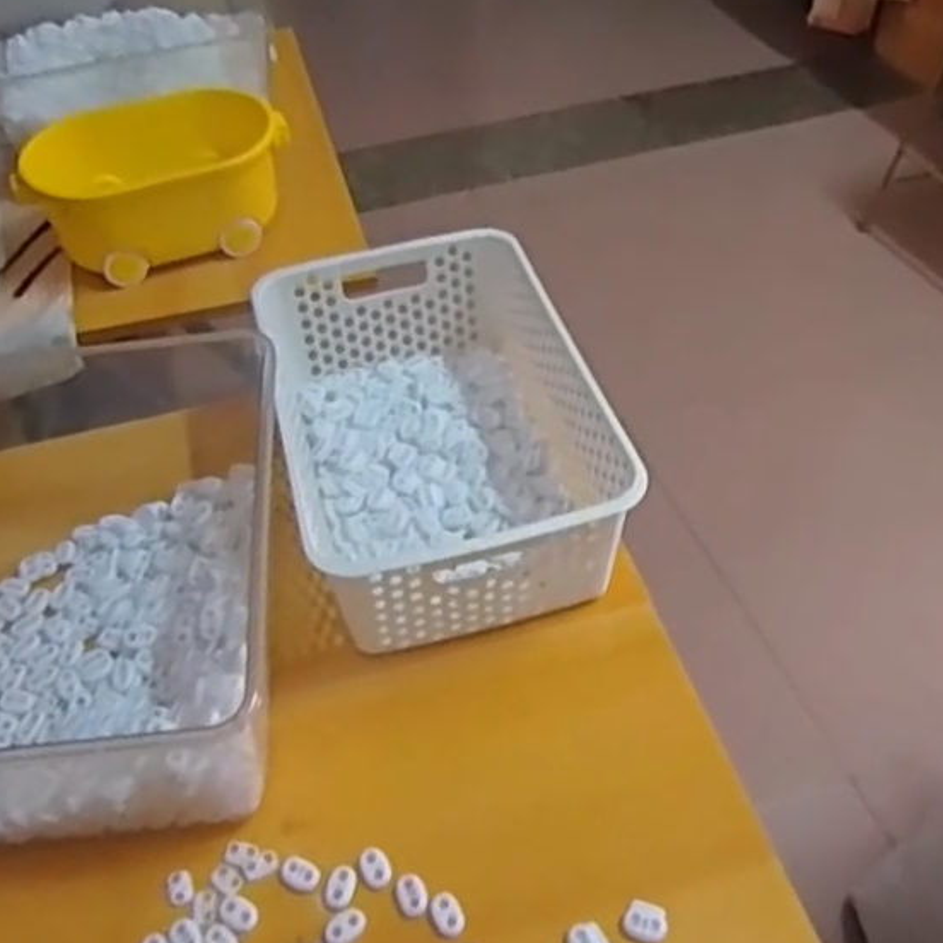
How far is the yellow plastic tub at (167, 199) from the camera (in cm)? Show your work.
Edge pixels: (19, 194), (288, 127)
Physical size ≈ 26.9 cm
Size in pixels = sqrt((288 - 19)^2 + (194 - 127)^2) = 277 px
Focal length ≈ 1030 px
Depth = focal length * physical size / size in pixels = 1030 * 26.9 / 277 = 100.0 cm
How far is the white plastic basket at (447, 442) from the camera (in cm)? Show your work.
Edge pixels: (412, 240), (500, 627)
Physical size ≈ 28.3 cm
Size in pixels = sqrt((500 - 412)^2 + (627 - 240)^2) = 397 px
Depth = focal length * physical size / size in pixels = 1030 * 28.3 / 397 = 73.4 cm
